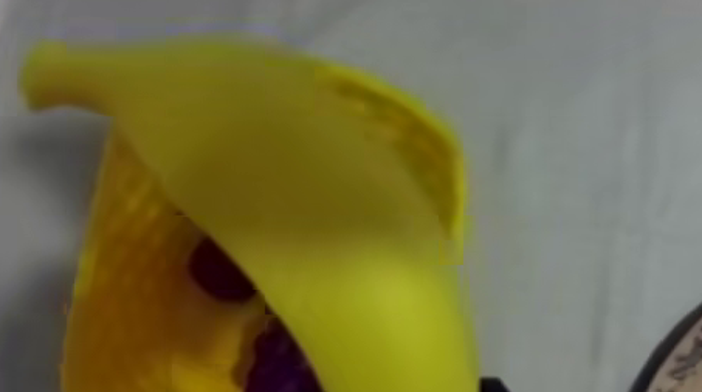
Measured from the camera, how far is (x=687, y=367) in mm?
390

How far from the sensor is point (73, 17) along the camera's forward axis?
44.7 cm

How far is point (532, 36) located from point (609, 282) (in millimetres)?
199

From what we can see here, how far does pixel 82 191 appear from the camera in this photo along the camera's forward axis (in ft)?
1.389

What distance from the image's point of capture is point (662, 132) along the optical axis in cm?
42.7

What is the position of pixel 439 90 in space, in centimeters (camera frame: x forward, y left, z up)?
(43.4, -6.4, 7.8)

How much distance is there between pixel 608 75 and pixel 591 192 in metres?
0.098

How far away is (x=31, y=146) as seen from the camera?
431 millimetres

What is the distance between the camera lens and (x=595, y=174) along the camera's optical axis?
1.390 feet

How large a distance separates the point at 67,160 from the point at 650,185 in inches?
17.72

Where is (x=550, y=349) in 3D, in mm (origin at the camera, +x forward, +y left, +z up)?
(404, -143, -110)

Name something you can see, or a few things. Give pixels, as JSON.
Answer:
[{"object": "banana", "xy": [318, 276]}]

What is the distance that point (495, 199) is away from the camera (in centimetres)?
42.3

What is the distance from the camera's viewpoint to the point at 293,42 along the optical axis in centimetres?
44.1

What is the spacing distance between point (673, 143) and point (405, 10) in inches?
9.34
